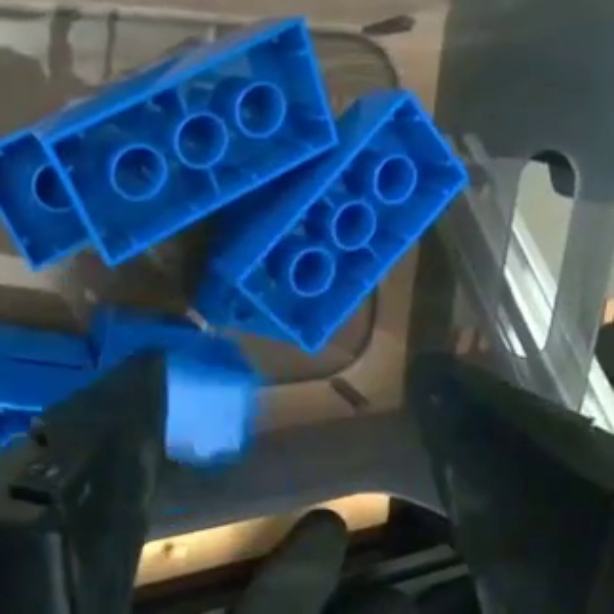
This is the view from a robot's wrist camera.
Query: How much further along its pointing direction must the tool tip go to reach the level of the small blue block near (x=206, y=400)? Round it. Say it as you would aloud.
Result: Four centimetres.
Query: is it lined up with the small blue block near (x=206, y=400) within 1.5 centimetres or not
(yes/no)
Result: No.
